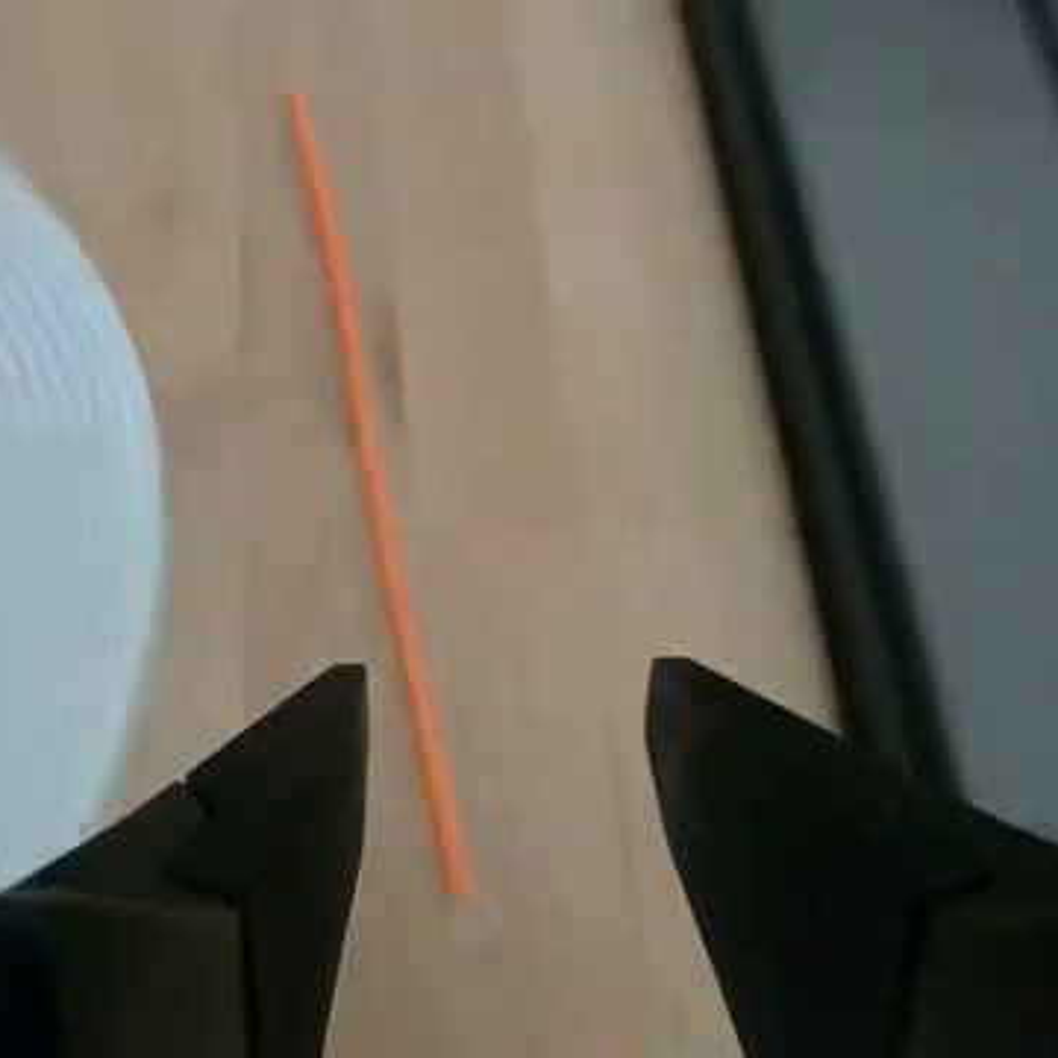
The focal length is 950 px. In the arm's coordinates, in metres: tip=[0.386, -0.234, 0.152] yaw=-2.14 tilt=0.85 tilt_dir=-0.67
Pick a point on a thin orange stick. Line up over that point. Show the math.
Thin orange stick: pixel (439, 774)
Where the gripper would land: (388, 874)
Offset right in the image ≈ 0.014 m
Offset up in the image ≈ 0.025 m
Image right, in the arm's axes = (cos(yaw), sin(yaw)) = (cos(-2.14), sin(-2.14)) = (-0.539, -0.842)
Image up, in the arm's axes = (-sin(yaw), cos(yaw)) = (0.842, -0.539)
Move = offset right * image right + offset up * image up = 0.014 * (-0.539, -0.842) + 0.025 * (0.842, -0.539) = (0.014, -0.025) m
New position = tip + move = (0.386, -0.234) + (0.014, -0.025) = (0.400, -0.259) m
Distance to move = sqrt(0.014^2 + (-0.025)^2) = 0.029 m
Lined up already (within 0.02 m)? 0.029 >= 0.02, so no
